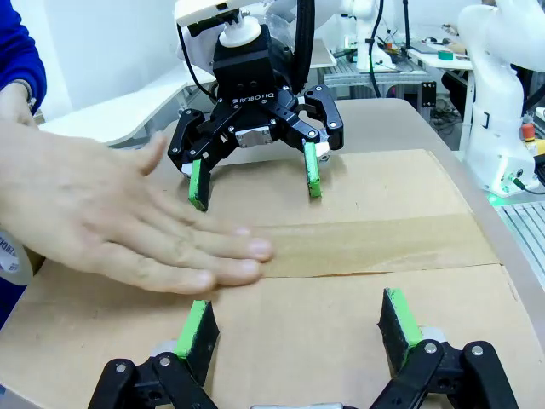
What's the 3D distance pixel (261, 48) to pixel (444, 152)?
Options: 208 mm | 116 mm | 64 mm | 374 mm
374 mm
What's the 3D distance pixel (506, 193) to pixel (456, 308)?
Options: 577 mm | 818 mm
577 mm
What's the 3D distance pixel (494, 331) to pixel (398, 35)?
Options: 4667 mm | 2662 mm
2662 mm
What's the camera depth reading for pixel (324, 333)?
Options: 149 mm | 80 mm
149 mm
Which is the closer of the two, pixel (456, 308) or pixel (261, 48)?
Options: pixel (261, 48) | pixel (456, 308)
pixel (456, 308)
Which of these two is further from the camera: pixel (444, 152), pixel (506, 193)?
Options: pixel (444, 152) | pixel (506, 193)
pixel (506, 193)
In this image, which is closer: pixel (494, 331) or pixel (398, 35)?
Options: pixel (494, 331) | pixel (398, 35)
pixel (494, 331)
